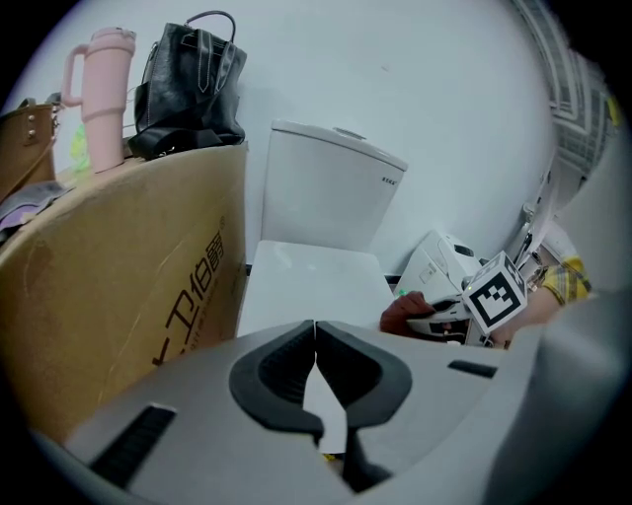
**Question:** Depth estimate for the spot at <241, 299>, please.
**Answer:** It's about 65.2 centimetres away.

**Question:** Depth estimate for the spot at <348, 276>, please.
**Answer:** It's about 36.5 centimetres away.

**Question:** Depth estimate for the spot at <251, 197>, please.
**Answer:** It's about 52.9 centimetres away.

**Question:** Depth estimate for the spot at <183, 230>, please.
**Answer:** It's about 18.2 centimetres away.

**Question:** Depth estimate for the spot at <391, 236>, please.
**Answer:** It's about 76.4 centimetres away.

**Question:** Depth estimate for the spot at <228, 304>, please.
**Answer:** It's about 44.4 centimetres away.

